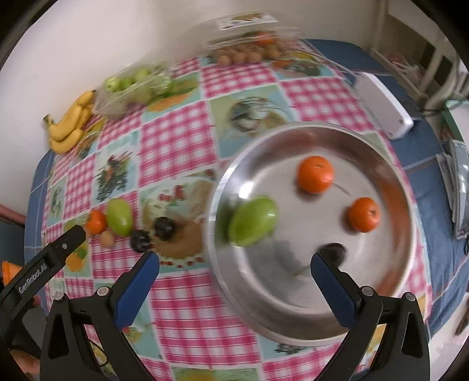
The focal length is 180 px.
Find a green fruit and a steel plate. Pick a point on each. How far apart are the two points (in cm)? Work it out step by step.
Green fruit: pixel (253, 225), depth ≈ 16.1 cm
Steel plate: pixel (311, 319), depth ≈ 14.2 cm
Gap in the image plane ≈ 11.7 cm
Depth gap = 16.1 - 14.2 = 1.9 cm
Total distance = √(gap in the image plane² + depth gap²) = √(11.7² + 1.9²) = 11.9 cm
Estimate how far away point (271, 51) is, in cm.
25.2
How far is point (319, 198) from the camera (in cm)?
18.4
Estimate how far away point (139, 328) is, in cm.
17.3
